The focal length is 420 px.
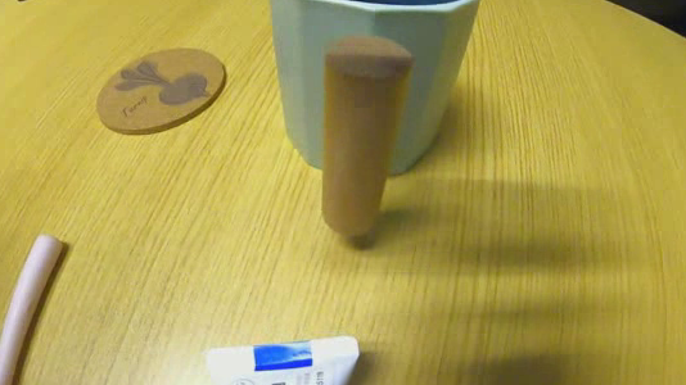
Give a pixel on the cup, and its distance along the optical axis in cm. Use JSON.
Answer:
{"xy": [373, 55], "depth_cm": 9.5}

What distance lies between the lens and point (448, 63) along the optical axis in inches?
5.59

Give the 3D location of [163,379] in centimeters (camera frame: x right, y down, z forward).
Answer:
(-6.8, 8.0, 13.2)

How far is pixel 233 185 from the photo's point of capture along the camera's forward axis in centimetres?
18.5

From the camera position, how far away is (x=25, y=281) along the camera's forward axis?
142mm

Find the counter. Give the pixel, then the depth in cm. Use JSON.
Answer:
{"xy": [562, 293], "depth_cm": 15.7}

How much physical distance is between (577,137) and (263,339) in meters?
0.209

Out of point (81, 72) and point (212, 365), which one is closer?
point (212, 365)

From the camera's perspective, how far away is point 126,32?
272 millimetres

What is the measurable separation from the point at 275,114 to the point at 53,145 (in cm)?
13.7

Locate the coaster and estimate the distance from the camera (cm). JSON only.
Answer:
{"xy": [161, 89], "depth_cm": 22.0}

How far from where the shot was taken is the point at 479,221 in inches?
6.97

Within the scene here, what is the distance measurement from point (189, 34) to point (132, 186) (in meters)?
0.151

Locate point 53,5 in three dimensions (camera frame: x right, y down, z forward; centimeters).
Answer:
(-31.0, -26.0, 33.5)

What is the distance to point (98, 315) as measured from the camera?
145 millimetres

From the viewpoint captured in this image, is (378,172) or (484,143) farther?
(484,143)

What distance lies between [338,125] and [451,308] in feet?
0.314

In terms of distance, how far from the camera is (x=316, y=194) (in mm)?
183

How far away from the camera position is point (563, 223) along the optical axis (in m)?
0.178

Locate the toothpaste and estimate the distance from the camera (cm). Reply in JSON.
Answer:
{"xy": [283, 380], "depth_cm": 11.3}
